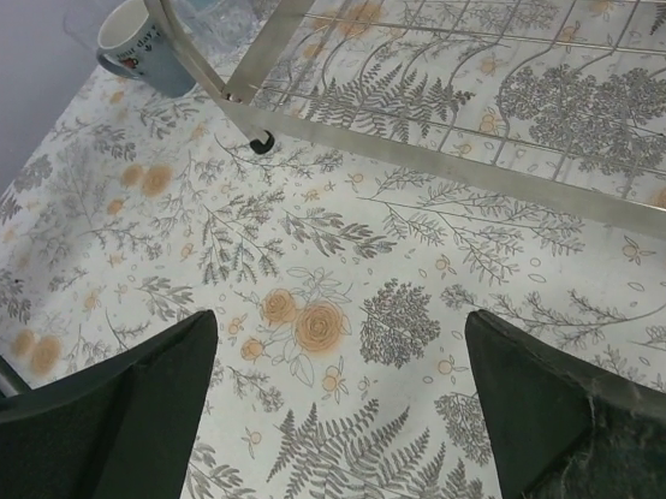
<question>What's the straight-line gap from fingertip to the grey-blue cup at (132,52)? I need it in centimeters.</question>
<answer>43.1 centimeters</answer>
<question>How far sideways must you move the gripper to be aligned with the floral cloth at (342,268)? I need it in centimeters.</question>
<answer>0.2 centimeters to the left</answer>
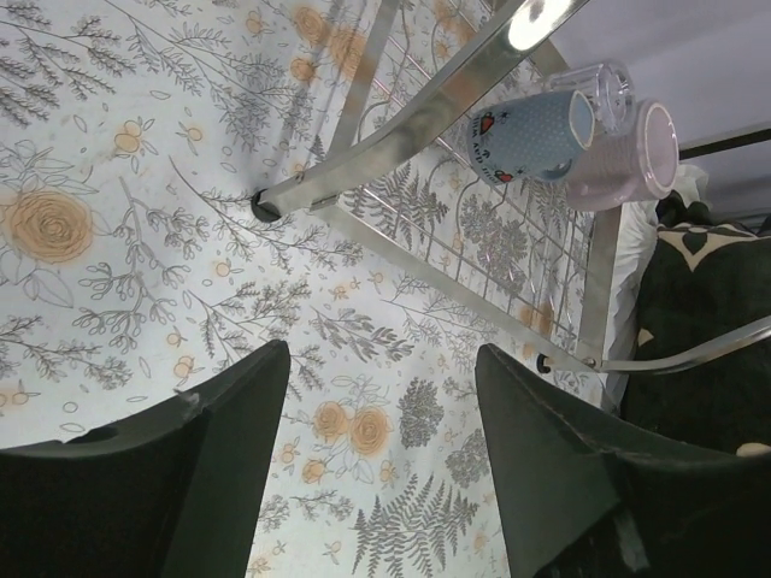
<question>What's the straight-line gap from fingertip to the floral cloth at (151,111)? I need it in centimeters.</question>
<answer>23.7 centimeters</answer>
<question>How far sideways must you move the gripper to be aligned with the grey-blue cup at (531,137)? I need it in centimeters.</question>
<answer>11.7 centimeters to the right</answer>
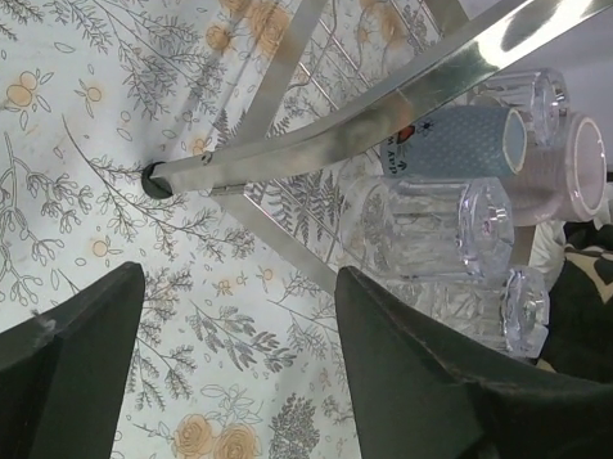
<question>What's the straight-line gap from fingertip to the grey-blue cup at (464,142)? I need it in centimeters.</question>
<answer>25.9 centimeters</answer>
